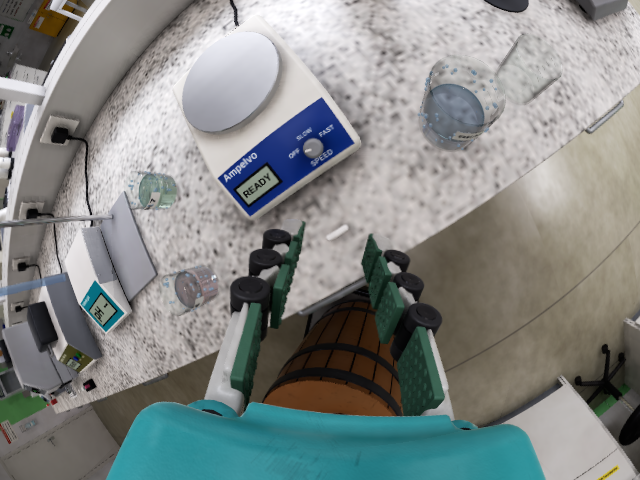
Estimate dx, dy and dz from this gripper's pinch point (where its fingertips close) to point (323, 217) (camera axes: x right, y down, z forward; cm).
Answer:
(-0.4, -3.6, 16.2)

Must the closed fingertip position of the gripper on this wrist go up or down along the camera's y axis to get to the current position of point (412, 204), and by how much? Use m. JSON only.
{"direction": "up", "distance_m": 0.050}

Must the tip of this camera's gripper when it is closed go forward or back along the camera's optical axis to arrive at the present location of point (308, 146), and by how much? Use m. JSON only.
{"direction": "forward", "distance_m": 0.095}

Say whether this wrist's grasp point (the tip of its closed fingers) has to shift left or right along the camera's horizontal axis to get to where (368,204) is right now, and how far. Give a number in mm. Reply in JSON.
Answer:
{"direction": "right", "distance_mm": 47}

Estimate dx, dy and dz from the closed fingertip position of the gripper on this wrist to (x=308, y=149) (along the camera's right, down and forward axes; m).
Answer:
(-0.019, -0.097, 0.096)

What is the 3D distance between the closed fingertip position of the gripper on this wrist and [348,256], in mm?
161

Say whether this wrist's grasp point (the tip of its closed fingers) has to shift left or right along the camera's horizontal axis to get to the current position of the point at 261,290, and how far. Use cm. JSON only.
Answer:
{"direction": "left", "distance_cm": 2.9}

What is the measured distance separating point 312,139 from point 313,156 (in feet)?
0.055

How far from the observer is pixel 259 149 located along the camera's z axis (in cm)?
26.4

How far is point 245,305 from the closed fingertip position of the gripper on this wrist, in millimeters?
74

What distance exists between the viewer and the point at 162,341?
0.414 metres

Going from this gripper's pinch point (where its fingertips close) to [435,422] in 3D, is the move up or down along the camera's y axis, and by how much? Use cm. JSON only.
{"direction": "down", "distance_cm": 2.9}

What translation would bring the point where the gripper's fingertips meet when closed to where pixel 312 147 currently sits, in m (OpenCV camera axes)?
(-0.015, -0.099, 0.095)

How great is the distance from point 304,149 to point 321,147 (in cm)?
1.7

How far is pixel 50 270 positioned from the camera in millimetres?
579

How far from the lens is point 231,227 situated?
0.346 metres

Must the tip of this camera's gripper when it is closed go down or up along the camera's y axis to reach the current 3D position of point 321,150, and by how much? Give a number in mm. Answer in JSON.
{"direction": "up", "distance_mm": 96}

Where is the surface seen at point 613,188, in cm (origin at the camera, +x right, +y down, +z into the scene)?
(161.3, -28.3, 78.8)

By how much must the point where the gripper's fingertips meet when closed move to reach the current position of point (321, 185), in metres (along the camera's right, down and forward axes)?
(-0.006, -0.074, 0.159)

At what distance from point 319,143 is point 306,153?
0.63 inches
